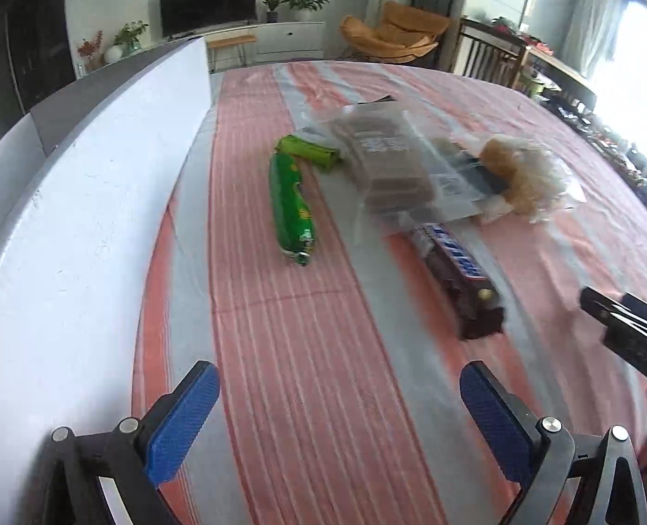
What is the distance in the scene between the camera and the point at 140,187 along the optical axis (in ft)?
0.474

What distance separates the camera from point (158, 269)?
0.540 ft

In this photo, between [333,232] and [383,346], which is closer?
[383,346]

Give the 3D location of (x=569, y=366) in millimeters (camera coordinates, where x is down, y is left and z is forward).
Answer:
(68, -167, 131)

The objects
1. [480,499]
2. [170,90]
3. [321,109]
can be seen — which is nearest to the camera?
[480,499]

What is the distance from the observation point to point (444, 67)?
1.918 metres

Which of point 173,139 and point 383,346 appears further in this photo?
point 173,139

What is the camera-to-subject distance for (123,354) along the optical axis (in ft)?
0.359

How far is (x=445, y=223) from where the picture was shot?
199mm

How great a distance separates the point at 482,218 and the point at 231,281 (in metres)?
0.183

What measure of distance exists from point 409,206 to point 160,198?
173 mm

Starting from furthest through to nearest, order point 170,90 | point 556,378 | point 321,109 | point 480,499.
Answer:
point 321,109 > point 170,90 > point 556,378 > point 480,499

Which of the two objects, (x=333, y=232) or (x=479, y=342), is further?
(x=333, y=232)

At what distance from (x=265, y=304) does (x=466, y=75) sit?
2.510m

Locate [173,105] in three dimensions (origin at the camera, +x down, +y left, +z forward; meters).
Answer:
(-0.129, 0.122, 0.184)

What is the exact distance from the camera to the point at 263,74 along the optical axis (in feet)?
1.331

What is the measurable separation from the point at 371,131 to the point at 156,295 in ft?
0.636

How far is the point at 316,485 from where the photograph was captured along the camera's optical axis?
0.324 feet

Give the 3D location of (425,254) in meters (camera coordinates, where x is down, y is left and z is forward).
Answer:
(-0.006, -0.064, 0.173)

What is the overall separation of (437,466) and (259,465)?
84mm

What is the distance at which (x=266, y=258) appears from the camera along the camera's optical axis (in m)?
0.173

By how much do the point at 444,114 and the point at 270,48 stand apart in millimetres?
2486

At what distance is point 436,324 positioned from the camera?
0.150m
